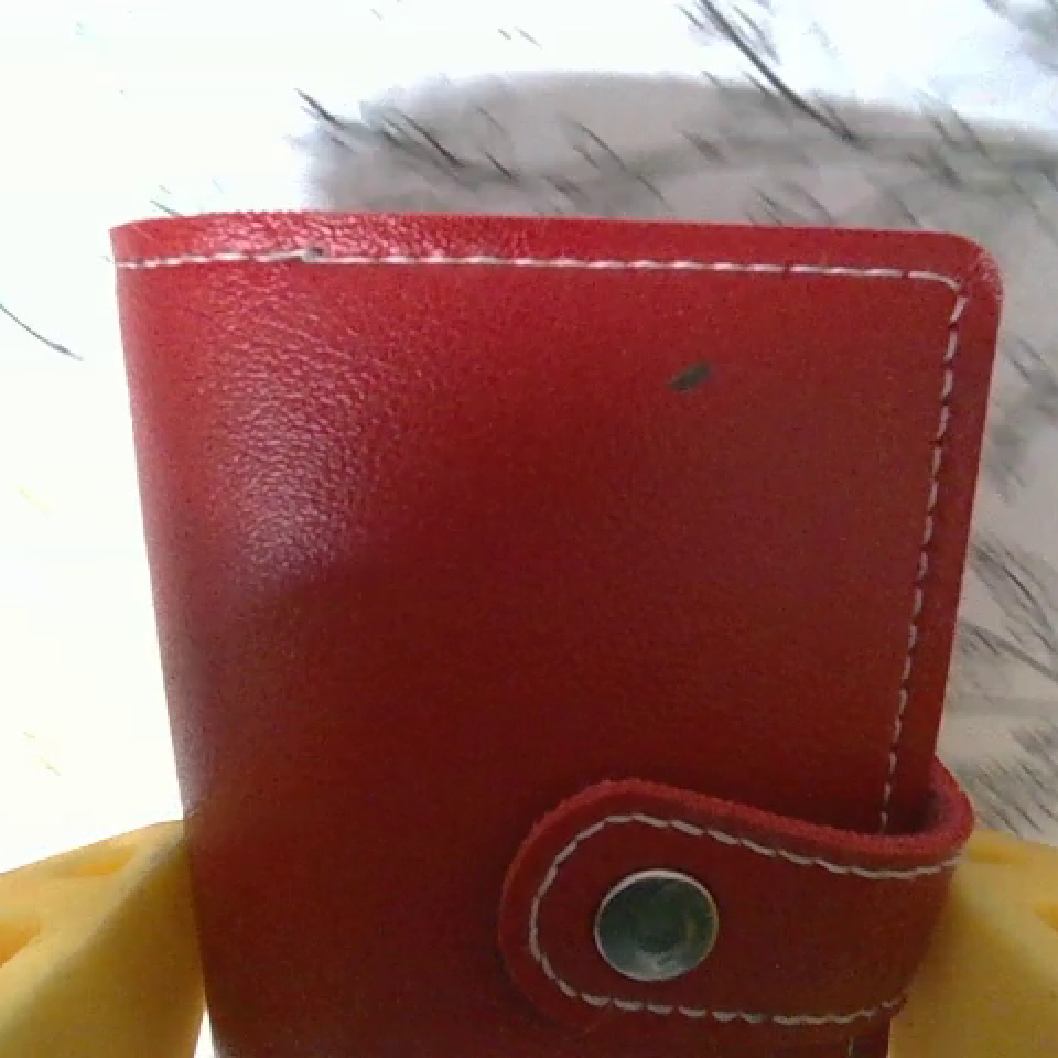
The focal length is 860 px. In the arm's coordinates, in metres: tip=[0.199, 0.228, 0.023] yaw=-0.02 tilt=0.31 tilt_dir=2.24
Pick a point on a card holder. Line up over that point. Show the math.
Card holder: at (543, 640)
Spot straight below the gripper: (537, 856)
Error right in the image ≈ 0.005 m
Error up in the image ≈ 0.032 m
Image right, in the arm's axes = (cos(yaw), sin(yaw)) = (cos(-0.02), sin(-0.02)) = (1.000, -0.020)
Image up, in the arm's axes = (-sin(yaw), cos(yaw)) = (0.020, 1.000)
Move = error right · image right + error up · image up = 0.005 · (1.000, -0.020) + 0.032 · (0.020, 1.000) = (0.006, 0.032) m
New position = tip + move = (0.199, 0.228) + (0.006, 0.032) = (0.205, 0.260) m
Length of the move = √(0.006² + 0.032²) = 0.033 m
Lined up before moving (within 0.02 m)? 0.033 ≥ 0.02, so no
